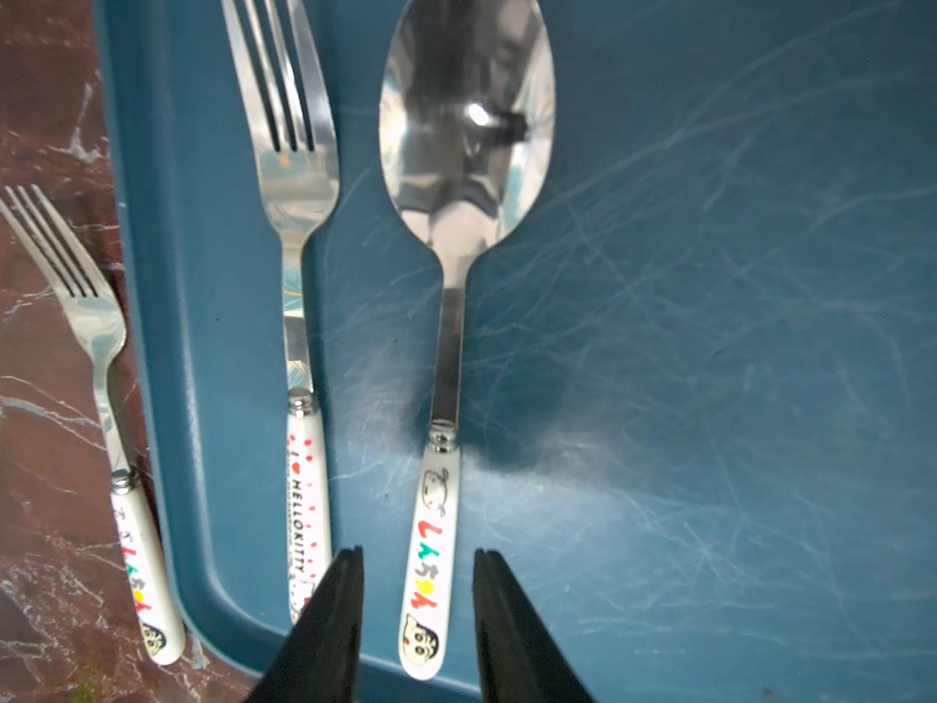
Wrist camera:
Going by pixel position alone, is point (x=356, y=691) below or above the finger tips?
below
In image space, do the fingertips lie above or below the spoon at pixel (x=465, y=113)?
below
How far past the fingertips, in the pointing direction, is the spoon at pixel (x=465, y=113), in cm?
2.6 centimeters
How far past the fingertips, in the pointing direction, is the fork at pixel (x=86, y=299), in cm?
6.2 centimeters
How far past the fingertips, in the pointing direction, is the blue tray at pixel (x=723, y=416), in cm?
2.0 centimeters
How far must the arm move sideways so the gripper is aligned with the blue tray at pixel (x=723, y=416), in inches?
right: 3.0 inches
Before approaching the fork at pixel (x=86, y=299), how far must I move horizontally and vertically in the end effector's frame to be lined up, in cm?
left: 11.2 centimeters, up: 4.2 centimeters
